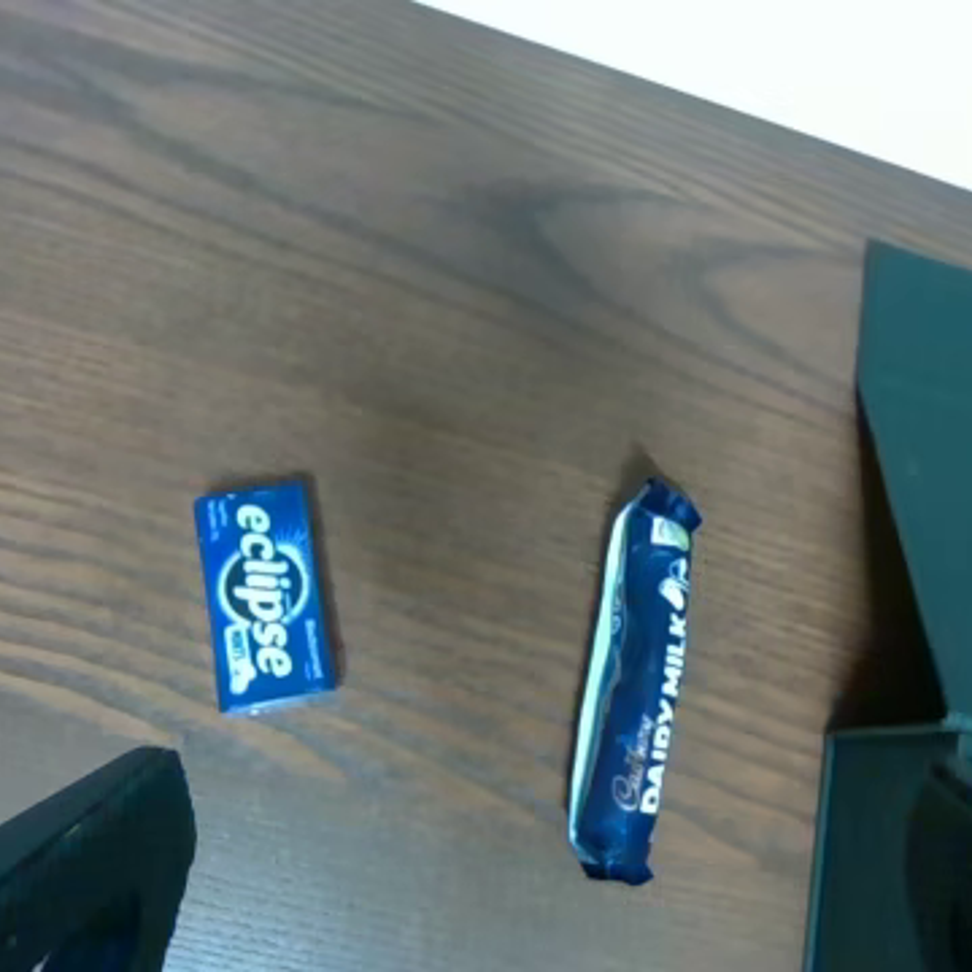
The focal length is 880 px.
Aligning the TCP with the blue Cadbury Dairy Milk bar located at (616,768) requires a shift to the right.
Counting only the direction the gripper points, the blue Cadbury Dairy Milk bar located at (616,768) is ahead of the jaw tips by 167 mm.
